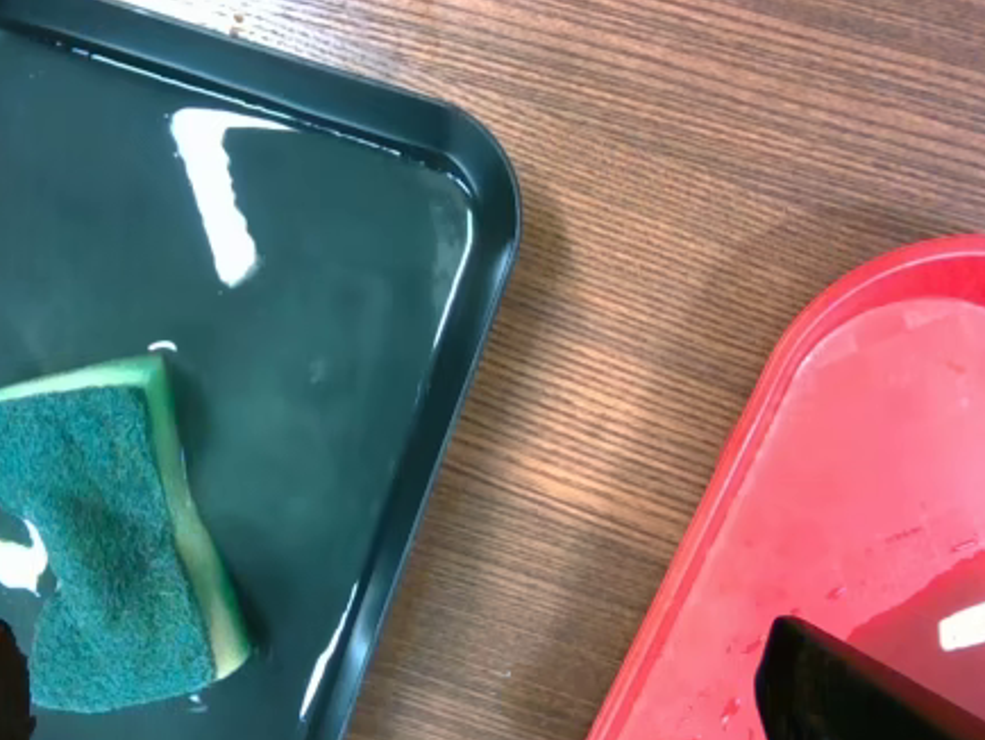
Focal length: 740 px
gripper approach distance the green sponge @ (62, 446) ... 9.0 centimeters
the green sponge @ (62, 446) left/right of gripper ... Left
